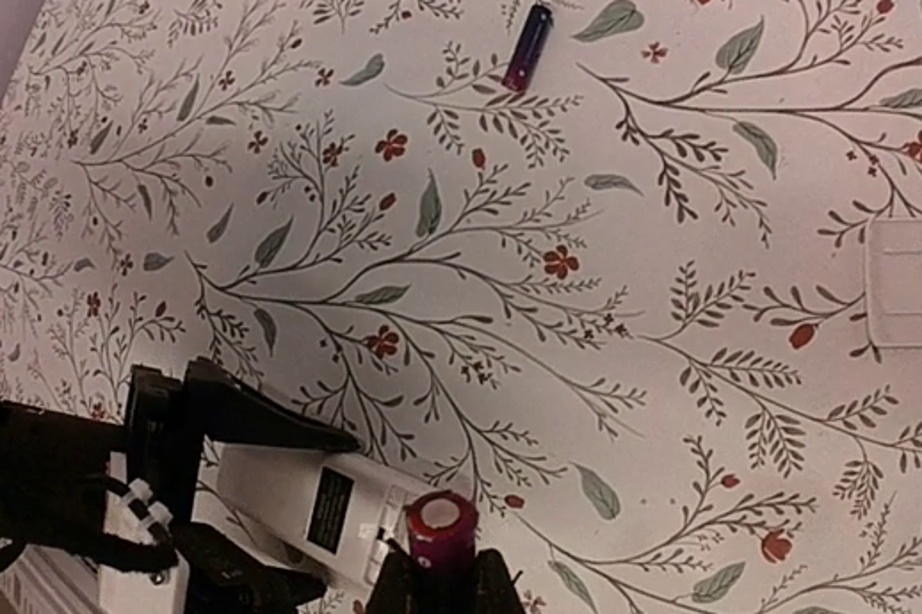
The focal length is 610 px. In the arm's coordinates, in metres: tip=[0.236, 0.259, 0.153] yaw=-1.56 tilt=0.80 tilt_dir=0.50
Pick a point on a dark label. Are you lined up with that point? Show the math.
Dark label: at (333, 497)
Spot straight below the gripper: (444, 574)
Error right in the picture ≈ -0.116 m
Error up in the picture ≈ -0.009 m, ignoring height (the point only appears above the landing spot because of the viewpoint)
Picture right, in the arm's axes = (cos(yaw), sin(yaw)) = (cos(-1.56), sin(-1.56)) = (0.011, -1.000)
Picture up, in the arm's axes = (-sin(yaw), cos(yaw)) = (1.000, 0.011)
Move = error right * picture right + error up * picture up = -0.116 * (0.011, -1.000) + (-0.009) * (1.000, 0.011) = (-0.010, 0.116) m
Goal = tip + move = (0.236, 0.259) + (-0.010, 0.116) = (0.226, 0.375) m
Length of the move = sqrt((-0.010)^2 + 0.116^2) = 0.116 m
Lined up (within 0.02 m)? 0.116 >= 0.02, so no
